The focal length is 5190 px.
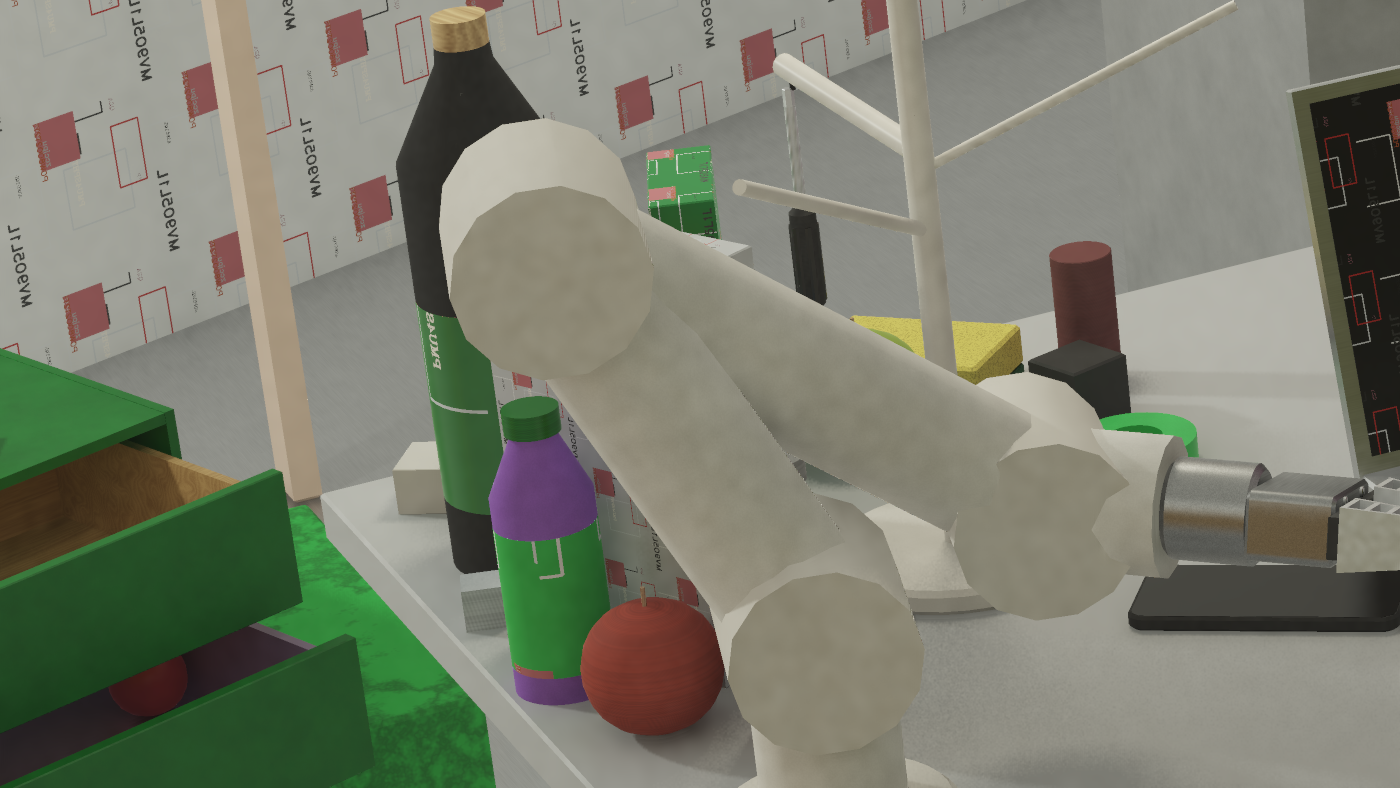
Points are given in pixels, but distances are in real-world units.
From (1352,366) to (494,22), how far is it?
3427 millimetres

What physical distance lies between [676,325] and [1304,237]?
6.593ft

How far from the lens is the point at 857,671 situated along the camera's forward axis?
237.2 cm

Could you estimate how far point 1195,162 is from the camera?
14.623 ft

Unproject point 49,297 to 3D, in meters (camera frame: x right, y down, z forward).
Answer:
(-0.727, -0.108, 5.803)

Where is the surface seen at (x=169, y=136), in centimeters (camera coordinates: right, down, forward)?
(-59.9, -29.1, 586.7)

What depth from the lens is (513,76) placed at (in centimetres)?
618.1

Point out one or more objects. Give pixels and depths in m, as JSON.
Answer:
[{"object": "phone", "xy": [1267, 600], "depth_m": 2.675}, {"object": "bottle", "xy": [546, 553], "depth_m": 2.646}]

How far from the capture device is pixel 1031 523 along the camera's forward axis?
247.6 cm

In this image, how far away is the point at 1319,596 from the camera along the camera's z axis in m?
2.672

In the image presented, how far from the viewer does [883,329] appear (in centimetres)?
304.4

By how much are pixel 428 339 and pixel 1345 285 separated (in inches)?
19.48

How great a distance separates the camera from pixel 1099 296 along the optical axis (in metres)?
2.973

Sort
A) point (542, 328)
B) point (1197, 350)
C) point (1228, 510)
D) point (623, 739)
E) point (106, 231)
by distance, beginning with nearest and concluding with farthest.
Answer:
point (542, 328) → point (1228, 510) → point (623, 739) → point (1197, 350) → point (106, 231)

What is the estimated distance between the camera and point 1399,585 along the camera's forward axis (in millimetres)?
2673

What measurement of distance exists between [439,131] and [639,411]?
0.462 m

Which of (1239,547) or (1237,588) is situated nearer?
(1239,547)

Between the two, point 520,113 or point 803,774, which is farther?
point 520,113
